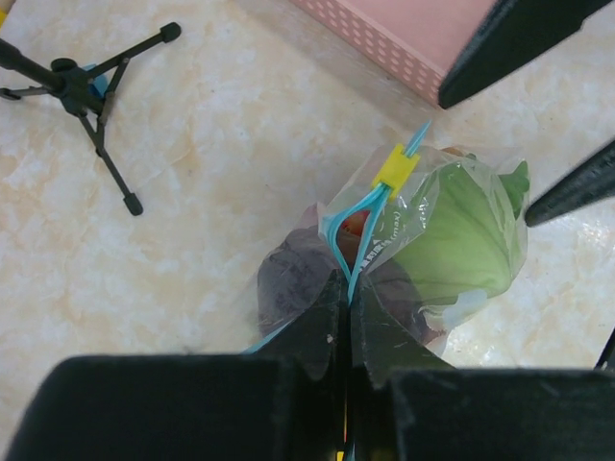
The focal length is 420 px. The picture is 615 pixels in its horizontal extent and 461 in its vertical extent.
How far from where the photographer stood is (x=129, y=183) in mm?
445

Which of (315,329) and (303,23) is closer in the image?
(315,329)

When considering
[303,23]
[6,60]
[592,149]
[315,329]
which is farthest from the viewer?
[303,23]

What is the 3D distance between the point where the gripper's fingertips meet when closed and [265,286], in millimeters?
46

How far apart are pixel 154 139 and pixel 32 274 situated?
18.8cm

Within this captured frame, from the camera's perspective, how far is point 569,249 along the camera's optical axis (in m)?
0.38

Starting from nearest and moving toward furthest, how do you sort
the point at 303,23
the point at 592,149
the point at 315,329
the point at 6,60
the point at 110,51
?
the point at 315,329, the point at 6,60, the point at 592,149, the point at 303,23, the point at 110,51

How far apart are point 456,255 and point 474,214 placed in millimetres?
25

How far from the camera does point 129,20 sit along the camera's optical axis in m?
0.46

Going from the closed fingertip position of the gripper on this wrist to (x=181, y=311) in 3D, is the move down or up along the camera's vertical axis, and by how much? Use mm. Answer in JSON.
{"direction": "down", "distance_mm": 62}

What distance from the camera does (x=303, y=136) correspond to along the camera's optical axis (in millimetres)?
421

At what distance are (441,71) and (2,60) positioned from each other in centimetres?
33.1

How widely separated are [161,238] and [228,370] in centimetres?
42.5

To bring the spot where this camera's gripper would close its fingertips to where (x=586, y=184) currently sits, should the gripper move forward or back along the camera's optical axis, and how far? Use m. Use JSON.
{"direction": "back", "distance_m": 0.036}

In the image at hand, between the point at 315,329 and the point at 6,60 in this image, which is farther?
the point at 6,60

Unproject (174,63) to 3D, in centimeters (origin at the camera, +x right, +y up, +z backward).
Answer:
(-13.8, 17.4, -44.6)

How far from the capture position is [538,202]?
0.407 ft

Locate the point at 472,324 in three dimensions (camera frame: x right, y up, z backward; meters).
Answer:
(0.159, -0.090, -0.385)

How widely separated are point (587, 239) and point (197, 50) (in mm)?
436

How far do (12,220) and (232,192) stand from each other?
0.24 meters

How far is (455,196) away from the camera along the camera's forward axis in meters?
0.22

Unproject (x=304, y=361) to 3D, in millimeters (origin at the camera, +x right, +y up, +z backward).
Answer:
(0, -23, -74)

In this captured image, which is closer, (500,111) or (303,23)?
(500,111)

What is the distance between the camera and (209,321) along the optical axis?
0.42 meters

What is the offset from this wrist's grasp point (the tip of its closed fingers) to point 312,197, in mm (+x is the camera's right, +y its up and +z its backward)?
(-9, 52, -267)

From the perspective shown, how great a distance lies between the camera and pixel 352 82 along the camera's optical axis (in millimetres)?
417

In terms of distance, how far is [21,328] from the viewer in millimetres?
452
